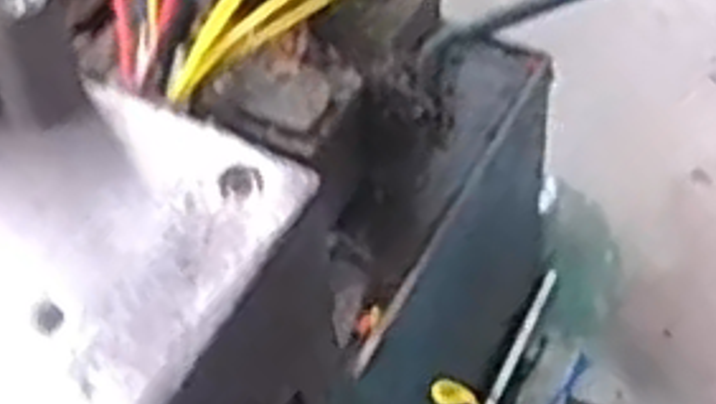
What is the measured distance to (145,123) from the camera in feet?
2.176

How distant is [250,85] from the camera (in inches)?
31.10

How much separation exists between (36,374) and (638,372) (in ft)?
1.961

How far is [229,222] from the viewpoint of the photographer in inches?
24.75

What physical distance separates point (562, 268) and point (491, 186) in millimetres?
244

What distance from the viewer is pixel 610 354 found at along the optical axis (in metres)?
1.082

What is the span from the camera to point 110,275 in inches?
24.08

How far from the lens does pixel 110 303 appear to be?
60.1cm

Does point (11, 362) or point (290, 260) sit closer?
point (11, 362)

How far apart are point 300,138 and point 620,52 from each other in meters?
0.542

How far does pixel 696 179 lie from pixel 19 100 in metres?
0.700

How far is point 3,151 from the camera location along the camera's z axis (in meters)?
0.665

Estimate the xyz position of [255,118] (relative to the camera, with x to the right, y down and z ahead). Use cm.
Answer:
(-5.6, -4.5, 78.3)

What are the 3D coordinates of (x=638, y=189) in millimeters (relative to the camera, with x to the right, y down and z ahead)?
(230, -10, 1167)

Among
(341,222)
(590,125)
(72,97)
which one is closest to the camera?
(72,97)

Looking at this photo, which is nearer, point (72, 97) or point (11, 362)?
point (11, 362)

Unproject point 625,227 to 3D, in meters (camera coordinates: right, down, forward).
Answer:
(0.216, 0.020, 1.148)

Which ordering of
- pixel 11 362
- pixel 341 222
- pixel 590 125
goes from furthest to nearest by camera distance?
pixel 590 125
pixel 341 222
pixel 11 362

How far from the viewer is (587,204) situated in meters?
1.158

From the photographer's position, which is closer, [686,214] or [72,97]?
[72,97]

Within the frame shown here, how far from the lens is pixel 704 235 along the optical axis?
1.155 m

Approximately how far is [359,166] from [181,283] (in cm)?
29.0

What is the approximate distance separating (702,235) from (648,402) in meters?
0.169
